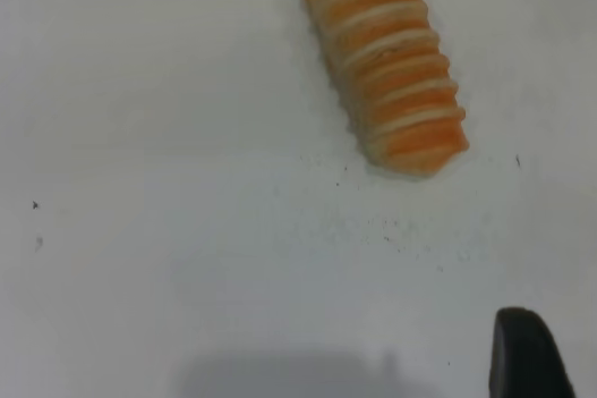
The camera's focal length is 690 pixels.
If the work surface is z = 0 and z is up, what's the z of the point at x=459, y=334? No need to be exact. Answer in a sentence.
Its height is 0in.
